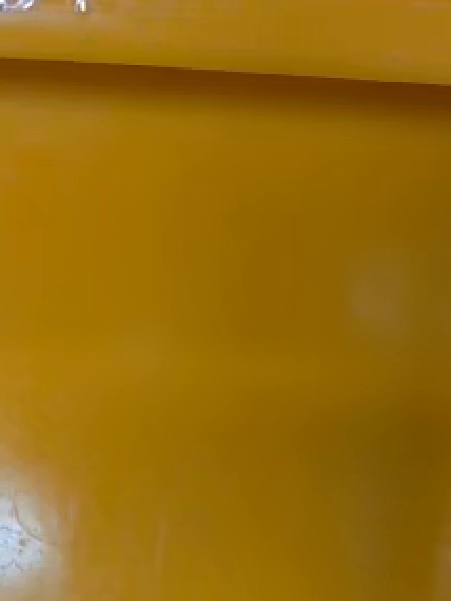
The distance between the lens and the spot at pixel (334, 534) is 265 millimetres.
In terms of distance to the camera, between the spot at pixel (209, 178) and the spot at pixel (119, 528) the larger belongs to the spot at pixel (119, 528).
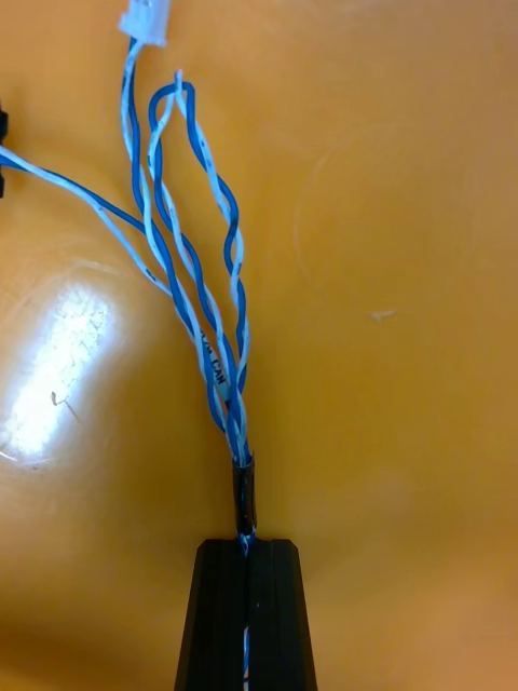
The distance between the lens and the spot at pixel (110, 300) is 80 millimetres.
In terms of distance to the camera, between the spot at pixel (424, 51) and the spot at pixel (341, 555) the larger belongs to the spot at pixel (341, 555).
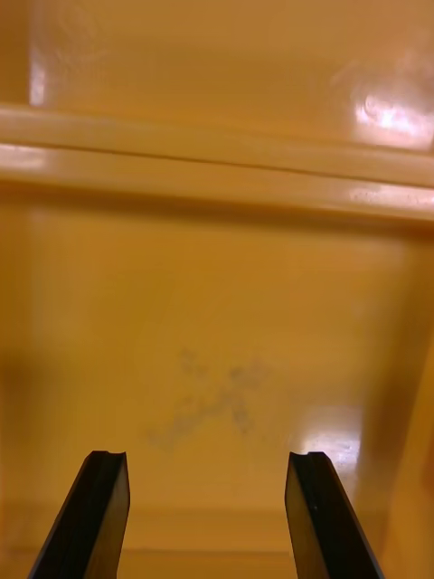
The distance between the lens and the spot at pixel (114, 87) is 202 millimetres.
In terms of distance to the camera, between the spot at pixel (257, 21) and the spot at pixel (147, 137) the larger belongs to the spot at pixel (257, 21).
